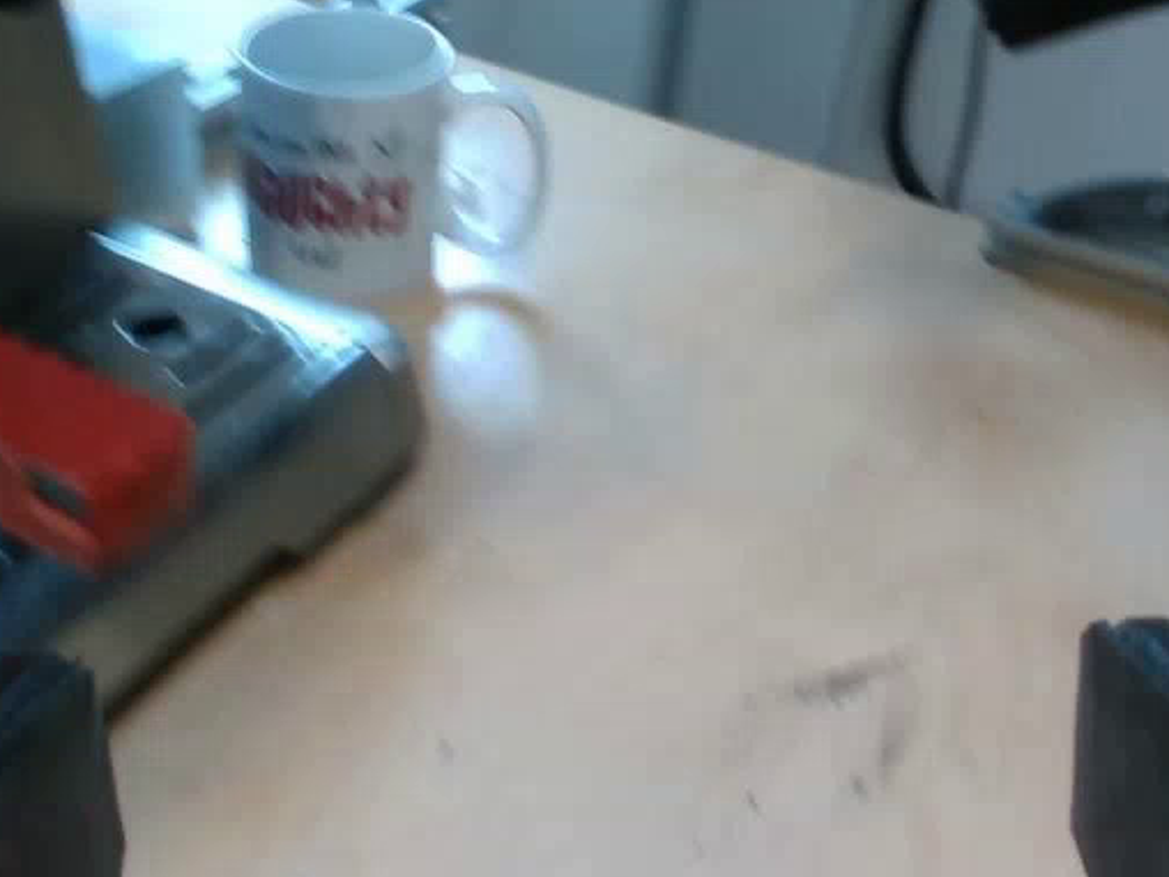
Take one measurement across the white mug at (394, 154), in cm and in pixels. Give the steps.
Real size ≈ 11.1 cm
Edge pixels: (391, 15), (398, 291)
Size in the image = √((398 - 391)² + (291 - 15)²) = 276 px
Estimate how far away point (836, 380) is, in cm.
54.5
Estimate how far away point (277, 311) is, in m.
0.454
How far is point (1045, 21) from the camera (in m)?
0.440
